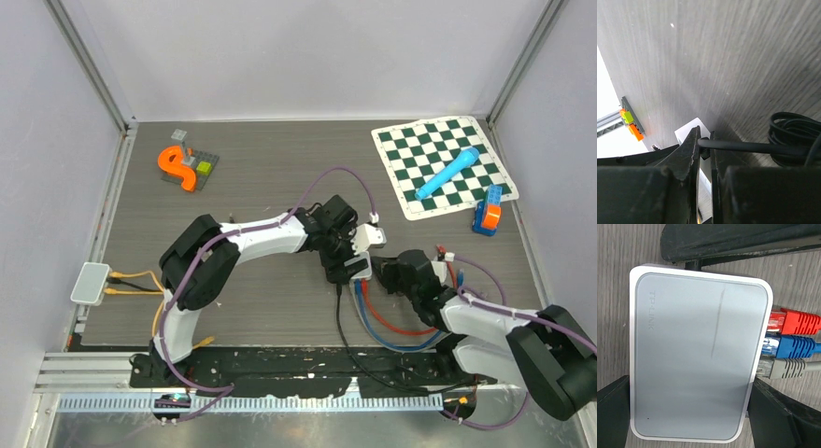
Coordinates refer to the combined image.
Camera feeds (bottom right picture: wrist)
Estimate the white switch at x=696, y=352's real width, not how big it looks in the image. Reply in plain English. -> The white switch at x=696, y=352: about 7.0 centimetres.
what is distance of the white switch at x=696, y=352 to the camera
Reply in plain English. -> Approximately 12.3 centimetres.
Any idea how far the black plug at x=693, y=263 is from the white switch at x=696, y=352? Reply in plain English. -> Roughly 4.5 centimetres in a straight line.
